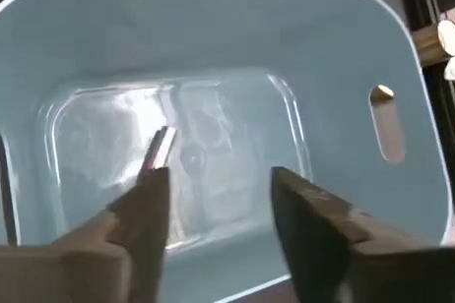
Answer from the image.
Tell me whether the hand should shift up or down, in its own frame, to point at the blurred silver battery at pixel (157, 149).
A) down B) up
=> A
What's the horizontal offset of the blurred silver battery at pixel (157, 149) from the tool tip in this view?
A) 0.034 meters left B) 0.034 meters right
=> A
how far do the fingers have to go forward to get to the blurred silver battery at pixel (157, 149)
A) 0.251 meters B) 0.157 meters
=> B
